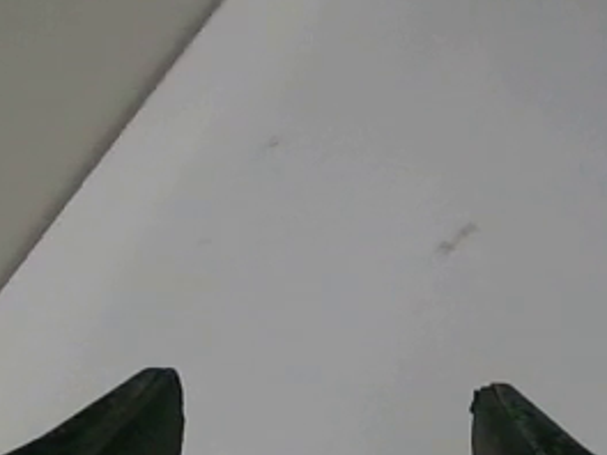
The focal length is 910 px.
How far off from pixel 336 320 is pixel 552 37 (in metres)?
0.22

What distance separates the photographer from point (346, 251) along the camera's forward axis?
1.703ft

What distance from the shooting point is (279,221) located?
1.833 feet

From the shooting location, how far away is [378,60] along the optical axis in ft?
1.98

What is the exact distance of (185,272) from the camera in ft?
1.88

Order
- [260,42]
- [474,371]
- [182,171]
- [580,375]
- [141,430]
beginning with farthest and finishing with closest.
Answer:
[260,42] > [182,171] > [474,371] > [580,375] > [141,430]

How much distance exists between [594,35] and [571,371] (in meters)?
0.22

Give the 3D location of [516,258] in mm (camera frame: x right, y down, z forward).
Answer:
(110, 16, 461)

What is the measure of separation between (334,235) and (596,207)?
15.2cm

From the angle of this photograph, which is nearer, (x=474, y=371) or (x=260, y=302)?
(x=474, y=371)

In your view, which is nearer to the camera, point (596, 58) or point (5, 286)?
point (596, 58)

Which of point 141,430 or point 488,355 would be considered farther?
point 488,355

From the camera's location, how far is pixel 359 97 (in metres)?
0.59

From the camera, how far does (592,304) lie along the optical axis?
1.394 feet

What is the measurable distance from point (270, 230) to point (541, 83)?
0.600 ft

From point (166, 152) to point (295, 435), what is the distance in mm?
265

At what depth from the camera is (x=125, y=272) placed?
59.8cm

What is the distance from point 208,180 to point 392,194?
5.67 inches

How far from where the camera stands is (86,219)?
0.65 metres

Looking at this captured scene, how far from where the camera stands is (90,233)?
640 mm

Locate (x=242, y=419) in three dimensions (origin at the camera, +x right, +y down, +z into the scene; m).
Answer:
(-0.033, 0.104, 0.483)

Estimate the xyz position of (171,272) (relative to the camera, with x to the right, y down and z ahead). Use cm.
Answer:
(-8.3, 2.9, 57.8)

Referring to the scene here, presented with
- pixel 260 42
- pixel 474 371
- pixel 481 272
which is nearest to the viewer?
pixel 474 371
